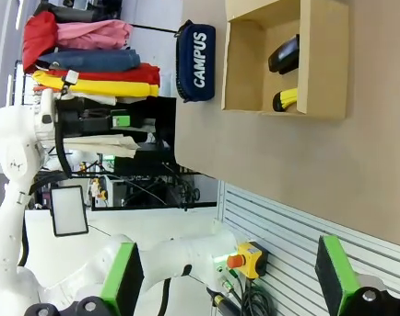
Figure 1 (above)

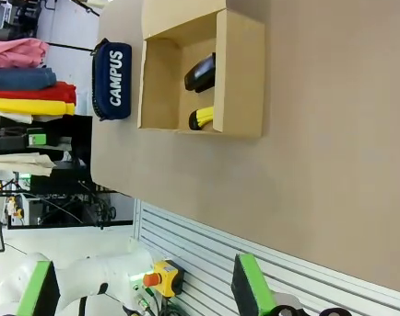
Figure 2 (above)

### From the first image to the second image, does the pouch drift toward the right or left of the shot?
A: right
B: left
B

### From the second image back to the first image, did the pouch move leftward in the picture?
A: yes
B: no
B

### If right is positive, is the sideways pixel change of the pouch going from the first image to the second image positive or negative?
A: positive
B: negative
B

